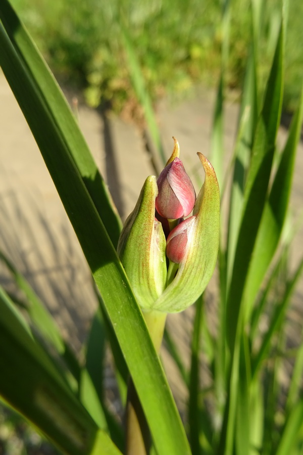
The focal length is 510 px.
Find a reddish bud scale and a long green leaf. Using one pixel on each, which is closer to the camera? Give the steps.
Reddish bud scale: pixel (174, 191), depth ≈ 15.1 cm
Long green leaf: pixel (256, 189), depth ≈ 18.5 cm
Depths: 15.1 < 18.5
Answer: reddish bud scale
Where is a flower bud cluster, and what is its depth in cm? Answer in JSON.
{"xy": [172, 238], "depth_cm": 15.1}
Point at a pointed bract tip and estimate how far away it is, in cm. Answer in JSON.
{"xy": [174, 151], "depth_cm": 16.0}
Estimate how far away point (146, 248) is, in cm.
14.9
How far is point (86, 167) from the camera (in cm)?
17.5
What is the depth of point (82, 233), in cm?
13.7
